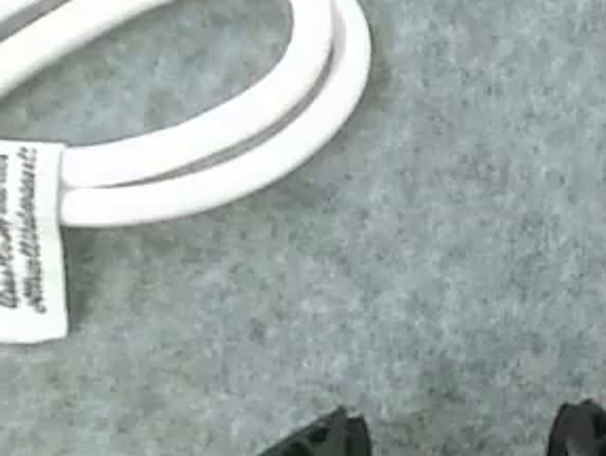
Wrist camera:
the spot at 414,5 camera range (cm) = 14.5
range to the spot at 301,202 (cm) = 14.2
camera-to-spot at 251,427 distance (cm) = 13.7
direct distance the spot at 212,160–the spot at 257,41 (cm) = 2.0
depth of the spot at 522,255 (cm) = 13.9
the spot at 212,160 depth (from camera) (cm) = 13.8
